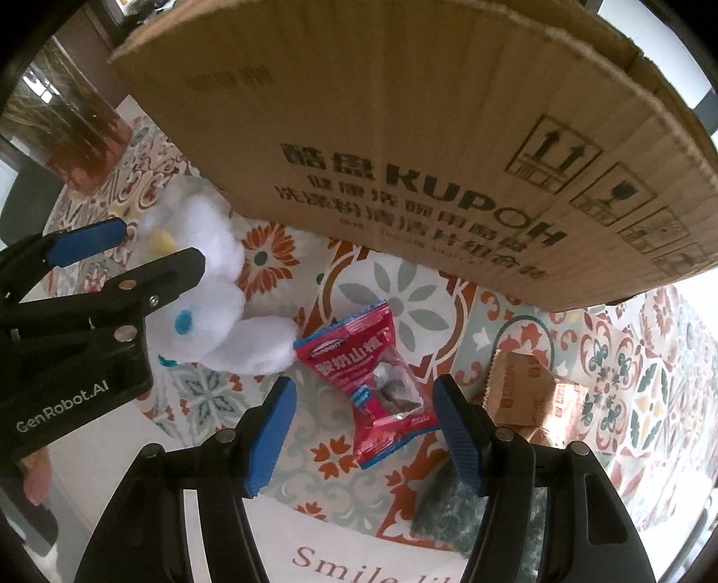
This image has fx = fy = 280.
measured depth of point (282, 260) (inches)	6.8
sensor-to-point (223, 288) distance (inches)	5.2
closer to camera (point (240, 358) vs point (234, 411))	point (240, 358)
